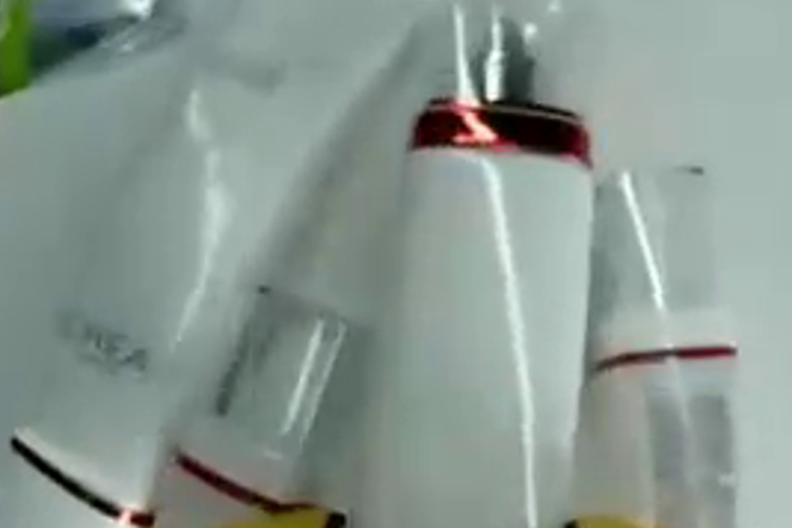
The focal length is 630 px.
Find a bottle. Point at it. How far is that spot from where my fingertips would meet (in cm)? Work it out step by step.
Where the fingertips would meet: pixel (485, 485), depth ≈ 12.8 cm
Bottle: pixel (470, 404), depth ≈ 9.5 cm
Ahead = object depth − fingertip depth = 9.5 − 12.8 = -3.3 cm
Right of the fingertips ≈ -0.6 cm
Down from the fingertips ≈ -2.8 cm
Distance = √(ahead² + right² + down²) = √((-3.3)² + (-0.6)² + (-2.8)²) = 4.4 cm
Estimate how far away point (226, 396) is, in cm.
12.1
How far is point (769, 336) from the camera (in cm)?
14.1
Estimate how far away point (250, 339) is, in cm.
12.7
